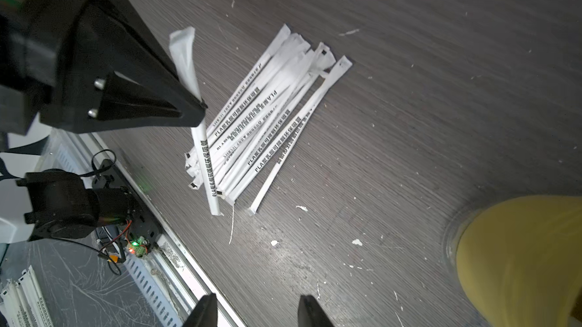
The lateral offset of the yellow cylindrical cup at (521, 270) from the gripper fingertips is 15.5 centimeters right.
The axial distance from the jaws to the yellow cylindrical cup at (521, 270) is 3.4 centimeters.
